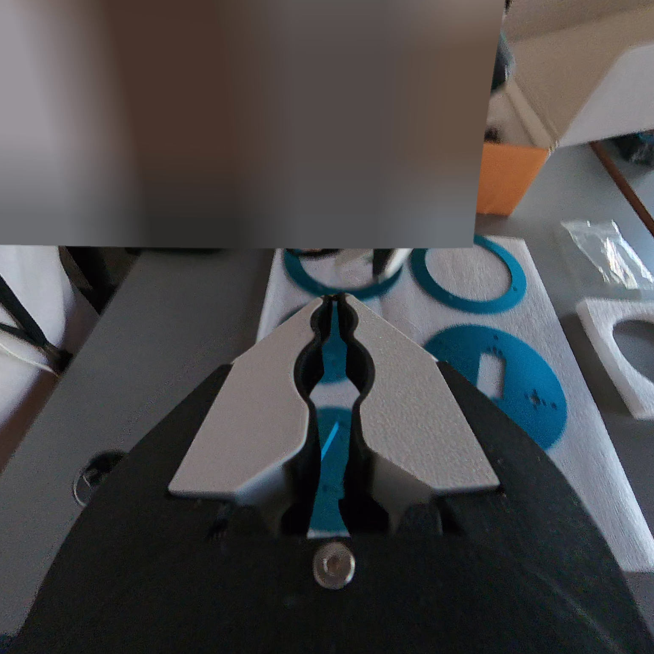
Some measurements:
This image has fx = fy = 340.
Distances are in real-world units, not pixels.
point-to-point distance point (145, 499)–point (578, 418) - 30.7 centimetres
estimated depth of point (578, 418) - 26.2 centimetres
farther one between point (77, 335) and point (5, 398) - Point (77, 335)
